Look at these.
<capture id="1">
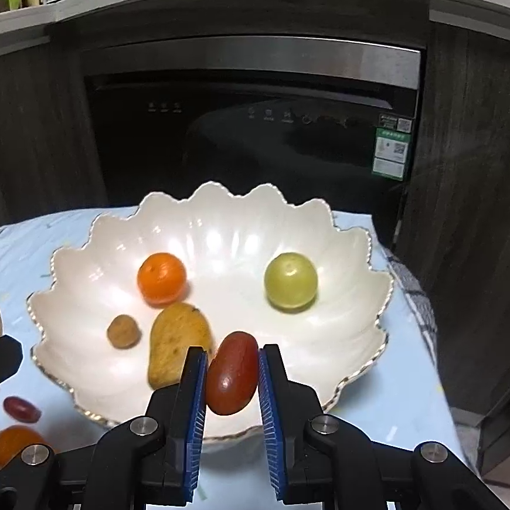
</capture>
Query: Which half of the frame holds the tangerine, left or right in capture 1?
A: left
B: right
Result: A
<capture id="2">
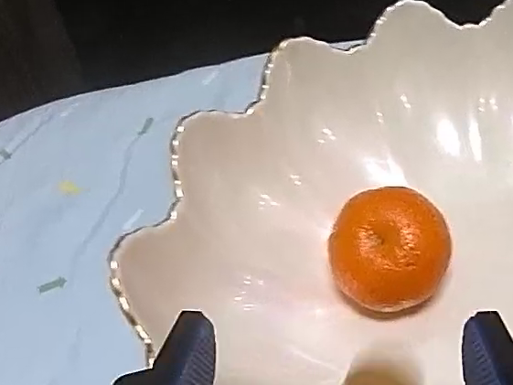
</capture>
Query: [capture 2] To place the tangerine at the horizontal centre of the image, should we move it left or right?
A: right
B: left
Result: B
